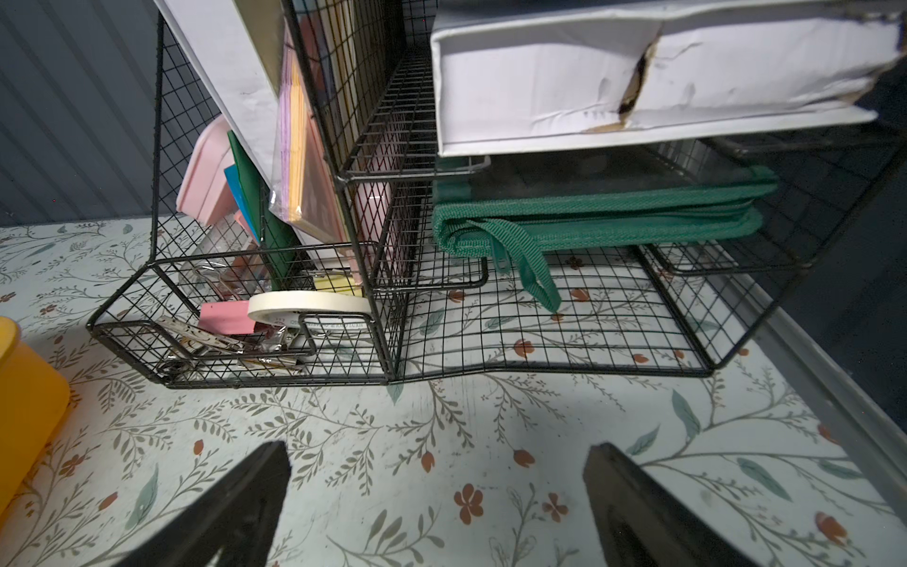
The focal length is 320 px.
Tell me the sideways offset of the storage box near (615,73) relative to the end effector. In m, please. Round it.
0.07 metres right

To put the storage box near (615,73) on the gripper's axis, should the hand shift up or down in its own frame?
up

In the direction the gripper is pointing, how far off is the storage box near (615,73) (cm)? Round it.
about 8 centimetres

